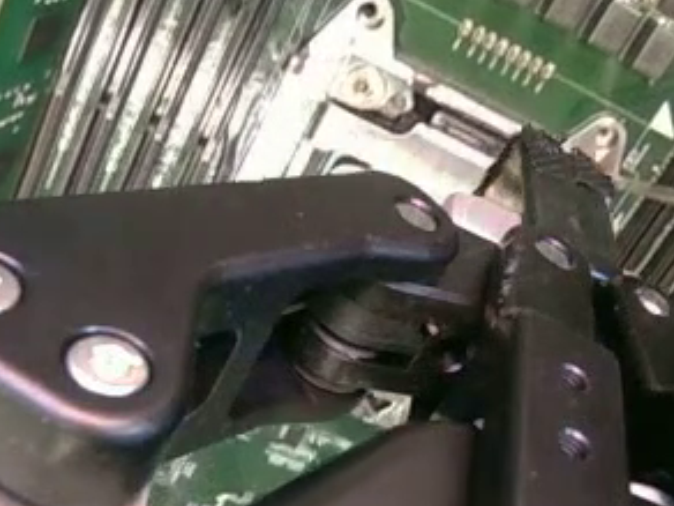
What's the distance from my viewpoint to the spot at <661, 405>? No need to be exact.
4 inches
What's the distance from my viewpoint to the spot at <98, 389>? No need to be exact.
3 inches
What's the distance from my viewpoint to the spot at <70, 442>? No need to be exact.
3 inches
What's the distance from my viewpoint to the spot at <437, 460>? No need to be exact.
3 inches
What's the distance from my viewpoint to the spot at <536, 220>? No need to be exact.
5 inches
